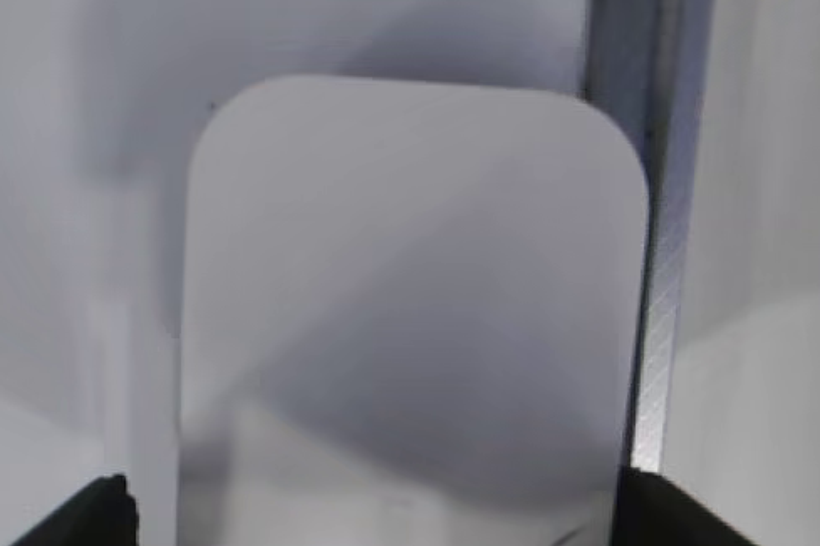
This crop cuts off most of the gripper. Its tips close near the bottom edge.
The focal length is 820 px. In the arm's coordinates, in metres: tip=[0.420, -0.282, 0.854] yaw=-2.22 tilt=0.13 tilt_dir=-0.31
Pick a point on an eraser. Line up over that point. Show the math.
Eraser: at (406, 417)
Where the gripper would land: (368, 525)
Offset right in the image ≈ 0.005 m
Offset up in the image ≈ 0.018 m
Image right, in the arm's axes = (cos(yaw), sin(yaw)) = (cos(-2.22), sin(-2.22)) = (-0.605, -0.797)
Image up, in the arm's axes = (-sin(yaw), cos(yaw)) = (0.797, -0.605)
Move = offset right × image right + offset up × image up = 0.005 × (-0.605, -0.797) + 0.018 × (0.797, -0.605) = (0.011, -0.015) m
New position = tip + move = (0.420, -0.282) + (0.011, -0.015) = (0.431, -0.297) m
Distance to move = √(0.011² + (-0.015)²) = 0.019 m
Already lined up (within 0.02 m)? 0.019 < 0.02, so yes
